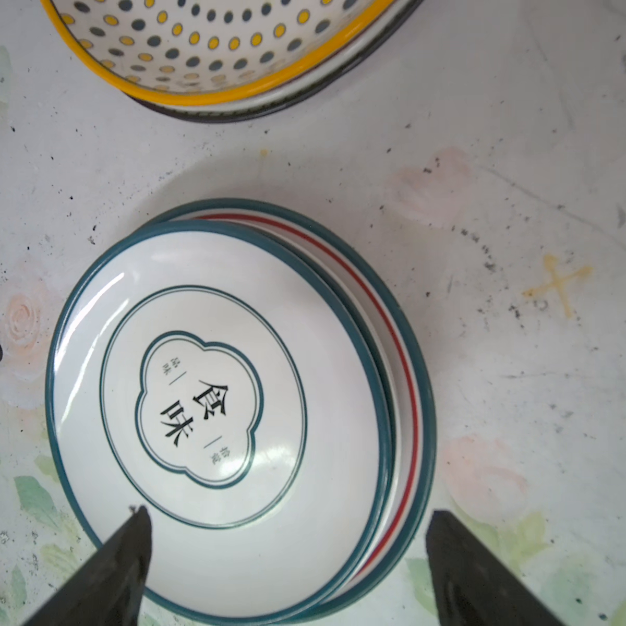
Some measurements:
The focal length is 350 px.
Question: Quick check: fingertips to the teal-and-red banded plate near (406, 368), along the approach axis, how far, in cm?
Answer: around 5.7 cm

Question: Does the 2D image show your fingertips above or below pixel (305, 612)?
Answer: above

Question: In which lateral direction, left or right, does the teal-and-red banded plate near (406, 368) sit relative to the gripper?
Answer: right

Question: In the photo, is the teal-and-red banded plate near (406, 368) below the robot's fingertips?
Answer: no

